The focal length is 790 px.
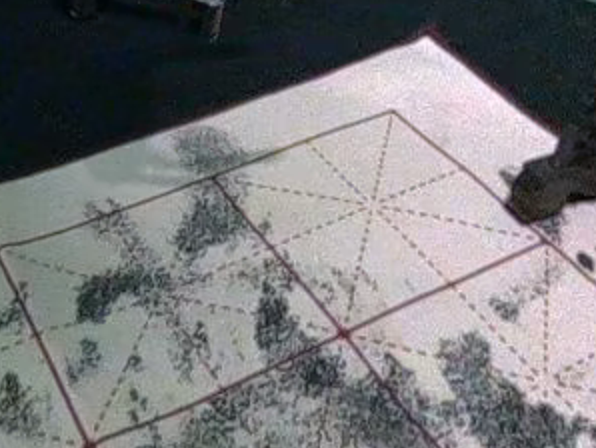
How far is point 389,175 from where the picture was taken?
0.350 meters

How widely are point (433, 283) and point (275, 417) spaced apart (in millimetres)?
86

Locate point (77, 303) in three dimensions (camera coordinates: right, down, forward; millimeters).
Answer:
(-83, 30, 287)

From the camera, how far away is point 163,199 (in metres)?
0.332

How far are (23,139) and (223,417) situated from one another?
17.3 centimetres

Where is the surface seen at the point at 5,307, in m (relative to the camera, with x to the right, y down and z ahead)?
(-0.109, 0.031, 0.282)

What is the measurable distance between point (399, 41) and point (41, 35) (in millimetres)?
190

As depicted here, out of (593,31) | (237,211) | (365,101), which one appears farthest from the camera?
(593,31)

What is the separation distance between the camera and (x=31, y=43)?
409mm

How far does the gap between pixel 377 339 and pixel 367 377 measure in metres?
0.018

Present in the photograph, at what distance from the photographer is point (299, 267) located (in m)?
0.309

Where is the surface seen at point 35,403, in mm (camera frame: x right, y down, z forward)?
(-89, 60, 255)

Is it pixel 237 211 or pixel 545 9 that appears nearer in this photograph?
pixel 237 211

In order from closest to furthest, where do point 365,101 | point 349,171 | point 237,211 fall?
1. point 237,211
2. point 349,171
3. point 365,101

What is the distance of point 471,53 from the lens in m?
0.422

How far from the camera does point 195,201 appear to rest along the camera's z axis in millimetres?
332

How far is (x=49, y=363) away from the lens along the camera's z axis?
10.48 inches

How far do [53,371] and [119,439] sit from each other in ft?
0.120

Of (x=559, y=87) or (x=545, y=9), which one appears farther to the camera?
(x=545, y=9)

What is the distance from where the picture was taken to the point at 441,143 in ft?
1.207

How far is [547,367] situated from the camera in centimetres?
28.2

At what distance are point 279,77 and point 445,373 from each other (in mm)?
186

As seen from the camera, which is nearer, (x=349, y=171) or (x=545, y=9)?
(x=349, y=171)
